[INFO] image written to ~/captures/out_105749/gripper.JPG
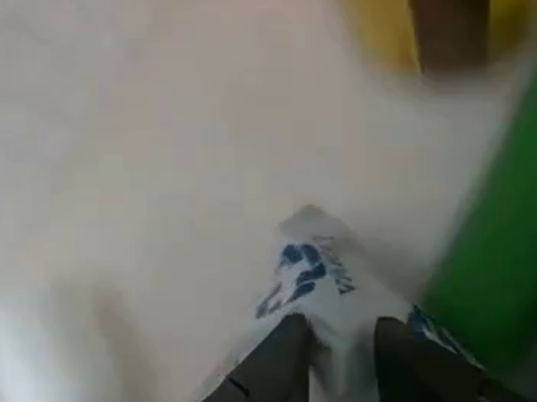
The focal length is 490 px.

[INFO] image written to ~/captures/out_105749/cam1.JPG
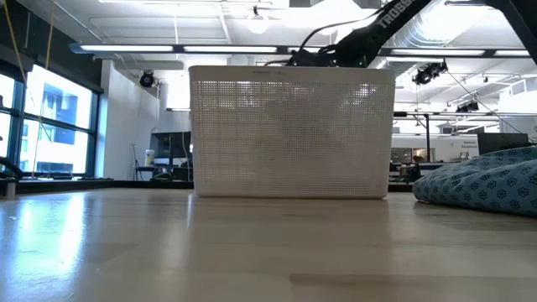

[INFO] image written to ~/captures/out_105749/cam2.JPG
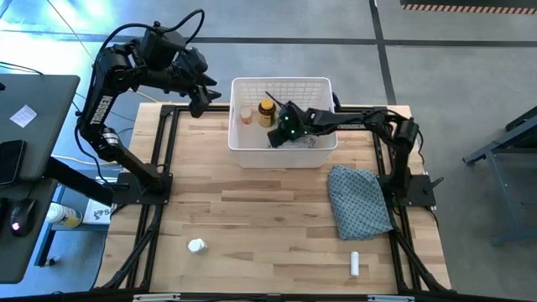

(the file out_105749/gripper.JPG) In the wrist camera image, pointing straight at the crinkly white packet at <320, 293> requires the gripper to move up.
